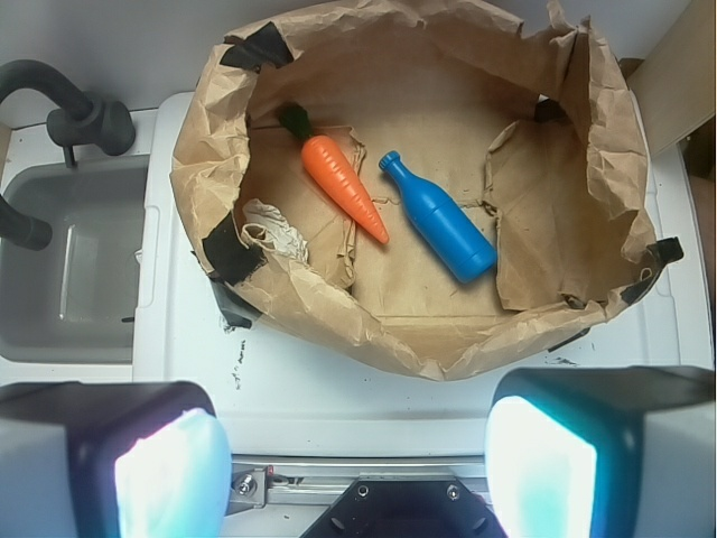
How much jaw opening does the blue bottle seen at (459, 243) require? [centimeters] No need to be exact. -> My estimate is 3 centimeters.
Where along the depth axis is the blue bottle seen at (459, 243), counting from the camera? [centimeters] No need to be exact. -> Its depth is about 25 centimeters.
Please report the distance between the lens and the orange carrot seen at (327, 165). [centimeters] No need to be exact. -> Close to 27 centimeters.
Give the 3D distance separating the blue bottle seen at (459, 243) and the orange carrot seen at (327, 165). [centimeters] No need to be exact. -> About 11 centimeters.
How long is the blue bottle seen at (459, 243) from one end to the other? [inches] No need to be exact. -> It's 4 inches long.
